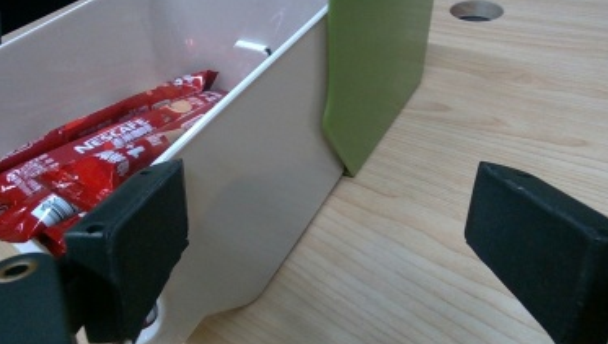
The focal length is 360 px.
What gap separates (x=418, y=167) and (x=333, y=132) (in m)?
0.083

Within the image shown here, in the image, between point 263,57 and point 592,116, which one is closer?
point 263,57

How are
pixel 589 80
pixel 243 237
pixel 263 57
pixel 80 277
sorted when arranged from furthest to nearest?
pixel 589 80, pixel 263 57, pixel 243 237, pixel 80 277

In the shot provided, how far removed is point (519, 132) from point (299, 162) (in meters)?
0.165

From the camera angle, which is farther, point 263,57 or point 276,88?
point 263,57

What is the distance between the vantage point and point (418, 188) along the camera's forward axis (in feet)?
0.718

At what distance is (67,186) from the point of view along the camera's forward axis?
14.1 centimetres

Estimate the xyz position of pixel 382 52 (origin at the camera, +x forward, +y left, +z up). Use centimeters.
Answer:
(19.4, -4.3, 6.5)

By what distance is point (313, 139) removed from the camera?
17.1 cm

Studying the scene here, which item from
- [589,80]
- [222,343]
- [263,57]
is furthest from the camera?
[589,80]

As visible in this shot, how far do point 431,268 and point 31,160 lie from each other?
0.201 m

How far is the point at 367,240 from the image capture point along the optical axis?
0.653 feet

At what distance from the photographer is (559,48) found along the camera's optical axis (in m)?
0.301

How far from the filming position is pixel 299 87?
0.141 meters

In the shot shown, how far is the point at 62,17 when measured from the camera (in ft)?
0.563

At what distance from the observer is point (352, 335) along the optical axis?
16.7 cm

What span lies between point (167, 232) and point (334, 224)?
140 mm

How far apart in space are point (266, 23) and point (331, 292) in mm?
144

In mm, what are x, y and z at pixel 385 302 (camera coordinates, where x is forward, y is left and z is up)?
(176, -40, -64)

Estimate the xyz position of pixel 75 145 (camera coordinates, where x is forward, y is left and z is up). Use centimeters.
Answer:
(16.9, 11.2, 1.3)

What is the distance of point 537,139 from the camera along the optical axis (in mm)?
235

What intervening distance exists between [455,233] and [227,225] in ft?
0.418

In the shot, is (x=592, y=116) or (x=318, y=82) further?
(x=592, y=116)
